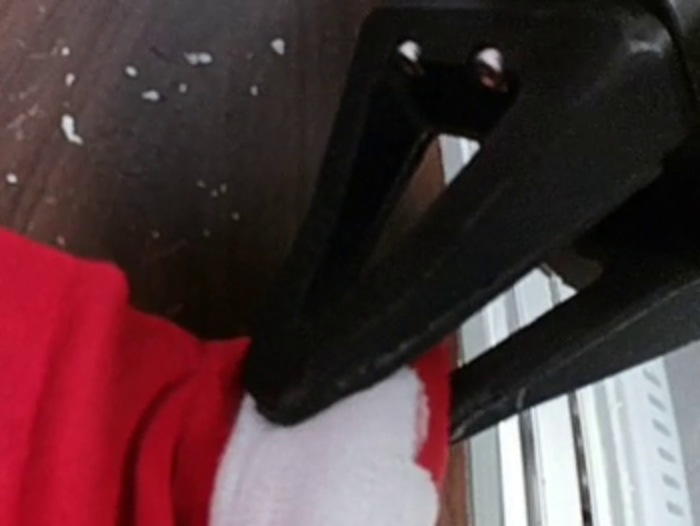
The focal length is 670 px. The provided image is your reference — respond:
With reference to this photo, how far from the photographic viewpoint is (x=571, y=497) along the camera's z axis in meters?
0.181

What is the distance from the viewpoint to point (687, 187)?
10.2cm

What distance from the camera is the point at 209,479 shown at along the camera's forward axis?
0.094m

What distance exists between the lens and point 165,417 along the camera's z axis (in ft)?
0.328

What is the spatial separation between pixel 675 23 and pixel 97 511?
10.4cm

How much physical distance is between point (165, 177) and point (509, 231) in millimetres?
75

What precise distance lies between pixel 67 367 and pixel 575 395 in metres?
0.166

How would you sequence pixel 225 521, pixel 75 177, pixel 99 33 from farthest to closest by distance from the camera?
1. pixel 99 33
2. pixel 75 177
3. pixel 225 521

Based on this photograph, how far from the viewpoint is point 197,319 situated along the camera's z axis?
0.122 metres

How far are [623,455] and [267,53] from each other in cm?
17.0

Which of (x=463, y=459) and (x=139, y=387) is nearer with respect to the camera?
(x=139, y=387)

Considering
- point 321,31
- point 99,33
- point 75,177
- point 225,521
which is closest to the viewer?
point 225,521

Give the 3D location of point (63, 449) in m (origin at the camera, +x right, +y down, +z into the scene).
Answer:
(-0.040, 0.026, 0.086)

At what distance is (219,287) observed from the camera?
129 mm

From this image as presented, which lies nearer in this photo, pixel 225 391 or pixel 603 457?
pixel 225 391

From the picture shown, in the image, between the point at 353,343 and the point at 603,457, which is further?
the point at 603,457

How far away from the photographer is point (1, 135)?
10.9 cm

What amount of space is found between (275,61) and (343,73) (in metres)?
0.028

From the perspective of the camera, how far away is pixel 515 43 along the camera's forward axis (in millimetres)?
91

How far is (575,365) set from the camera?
0.108 meters

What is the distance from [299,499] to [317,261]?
0.040 m

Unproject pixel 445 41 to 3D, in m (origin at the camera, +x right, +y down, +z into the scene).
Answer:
(0.016, -0.036, 0.106)

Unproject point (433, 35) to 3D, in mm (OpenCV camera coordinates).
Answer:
(14, -38, 108)
